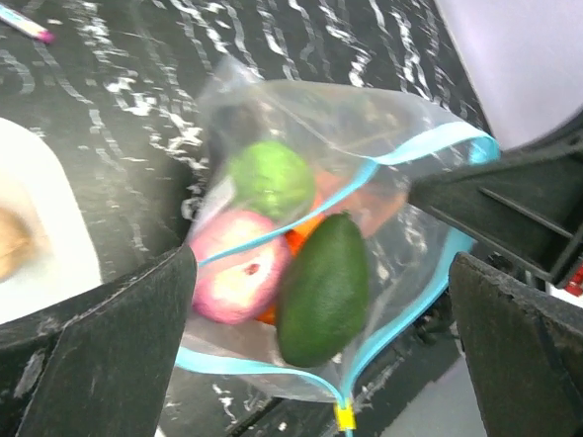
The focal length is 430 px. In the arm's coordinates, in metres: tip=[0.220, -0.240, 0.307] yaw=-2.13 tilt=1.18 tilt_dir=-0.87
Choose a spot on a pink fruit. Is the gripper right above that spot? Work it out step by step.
Pink fruit: pixel (235, 289)
Spot straight below the gripper: (134, 277)
Error right in the picture ≈ 0.027 m
Error up in the picture ≈ -0.010 m
Picture right, in the arm's axes = (cos(yaw), sin(yaw)) = (cos(-2.13), sin(-2.13)) = (-0.531, -0.848)
Picture up, in the arm's axes = (-sin(yaw), cos(yaw)) = (0.848, -0.531)
Move = error right × picture right + error up × picture up = 0.027 × (-0.531, -0.848) + (-0.010) × (0.848, -0.531) = (-0.023, -0.018) m
Target = tip + move = (0.220, -0.240) + (-0.023, -0.018) = (0.197, -0.258) m
Distance to move = √((-0.023)² + (-0.018)²) = 0.029 m
Lined up (within 0.02 m)? 0.029 ≥ 0.02, so no
